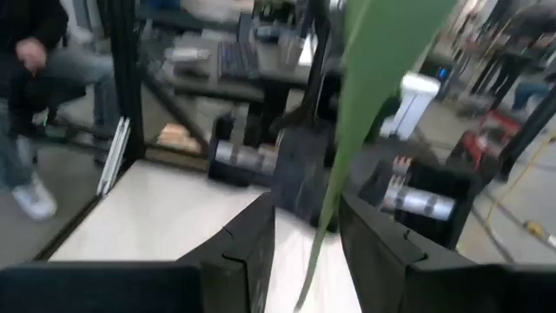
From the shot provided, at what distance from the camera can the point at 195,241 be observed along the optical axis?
0.510 metres

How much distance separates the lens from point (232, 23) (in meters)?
2.074

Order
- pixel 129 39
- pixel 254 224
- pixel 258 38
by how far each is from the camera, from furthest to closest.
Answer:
pixel 258 38 > pixel 129 39 > pixel 254 224

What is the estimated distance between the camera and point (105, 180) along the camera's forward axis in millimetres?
557

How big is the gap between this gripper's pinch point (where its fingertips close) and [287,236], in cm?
47.8

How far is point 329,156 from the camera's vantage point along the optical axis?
186 millimetres

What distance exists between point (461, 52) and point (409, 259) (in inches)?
200.08

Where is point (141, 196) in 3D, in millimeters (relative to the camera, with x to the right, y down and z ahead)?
(-287, 76, 567)

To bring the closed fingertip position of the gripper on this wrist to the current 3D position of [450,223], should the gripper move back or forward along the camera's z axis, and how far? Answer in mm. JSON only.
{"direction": "forward", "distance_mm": 86}

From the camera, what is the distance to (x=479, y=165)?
2.275 m

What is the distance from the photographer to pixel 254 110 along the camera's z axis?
0.949 m

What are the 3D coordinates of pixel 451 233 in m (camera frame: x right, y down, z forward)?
(0.118, 0.052, 0.195)

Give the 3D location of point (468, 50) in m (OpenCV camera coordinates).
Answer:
(2.701, -1.561, 4.023)

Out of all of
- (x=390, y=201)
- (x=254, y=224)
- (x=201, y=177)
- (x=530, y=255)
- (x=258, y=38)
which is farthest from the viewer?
(x=530, y=255)

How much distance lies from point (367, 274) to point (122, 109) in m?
0.613

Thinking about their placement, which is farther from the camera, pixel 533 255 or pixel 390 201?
pixel 533 255

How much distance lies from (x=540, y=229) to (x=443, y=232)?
2.873m

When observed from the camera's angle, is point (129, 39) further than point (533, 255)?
No

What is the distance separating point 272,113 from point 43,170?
1504 millimetres

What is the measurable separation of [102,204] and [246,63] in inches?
27.61

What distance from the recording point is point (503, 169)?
272.7 cm

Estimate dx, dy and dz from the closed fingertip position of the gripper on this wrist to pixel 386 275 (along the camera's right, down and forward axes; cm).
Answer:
(1.5, 1.0, -4.1)

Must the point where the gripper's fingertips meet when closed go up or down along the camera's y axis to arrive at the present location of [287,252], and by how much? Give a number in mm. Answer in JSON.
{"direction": "down", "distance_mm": 160}

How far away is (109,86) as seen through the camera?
1.449 m

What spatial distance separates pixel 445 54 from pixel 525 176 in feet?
7.438

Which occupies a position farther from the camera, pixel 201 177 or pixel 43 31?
pixel 43 31

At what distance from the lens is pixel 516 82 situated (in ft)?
11.626
